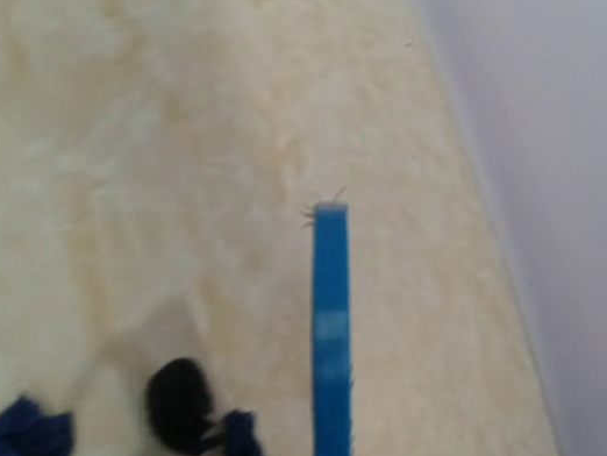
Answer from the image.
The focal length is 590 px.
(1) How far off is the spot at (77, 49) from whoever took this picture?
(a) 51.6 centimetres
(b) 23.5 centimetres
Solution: b
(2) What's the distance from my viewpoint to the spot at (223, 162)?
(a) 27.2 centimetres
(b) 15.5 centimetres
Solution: a
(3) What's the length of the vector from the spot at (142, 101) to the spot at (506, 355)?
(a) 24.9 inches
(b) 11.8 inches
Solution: b
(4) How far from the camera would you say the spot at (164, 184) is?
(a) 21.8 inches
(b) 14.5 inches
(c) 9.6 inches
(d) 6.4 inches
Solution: c
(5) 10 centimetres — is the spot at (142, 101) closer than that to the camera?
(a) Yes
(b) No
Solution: b
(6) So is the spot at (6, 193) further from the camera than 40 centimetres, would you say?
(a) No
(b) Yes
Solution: a
